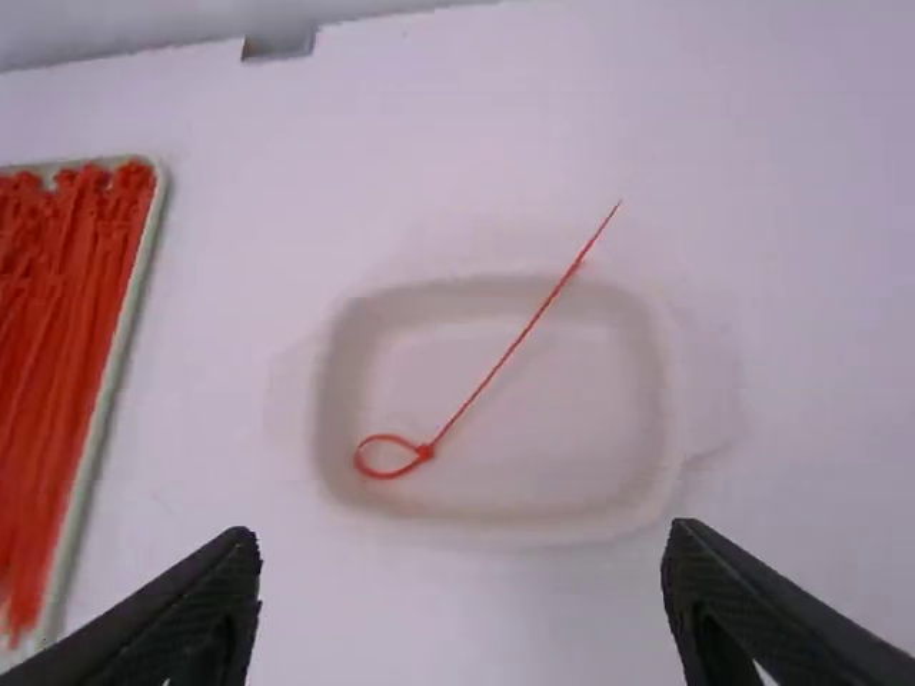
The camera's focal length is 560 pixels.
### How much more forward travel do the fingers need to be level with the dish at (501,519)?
0.154 metres

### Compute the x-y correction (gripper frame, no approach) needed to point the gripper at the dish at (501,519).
0.020 metres to the right, 0.134 metres down

